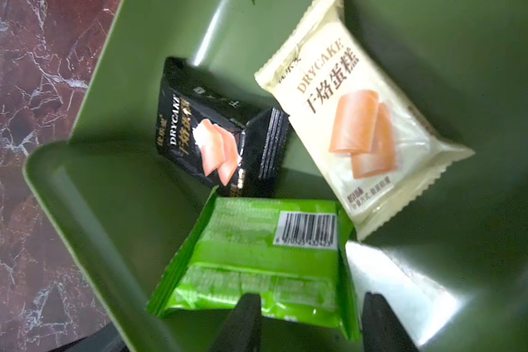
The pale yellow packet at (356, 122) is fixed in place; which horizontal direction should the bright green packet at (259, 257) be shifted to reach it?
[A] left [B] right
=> [B] right
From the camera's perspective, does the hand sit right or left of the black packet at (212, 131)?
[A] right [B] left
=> [A] right
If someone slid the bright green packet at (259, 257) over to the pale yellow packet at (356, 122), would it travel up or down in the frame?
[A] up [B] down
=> [A] up
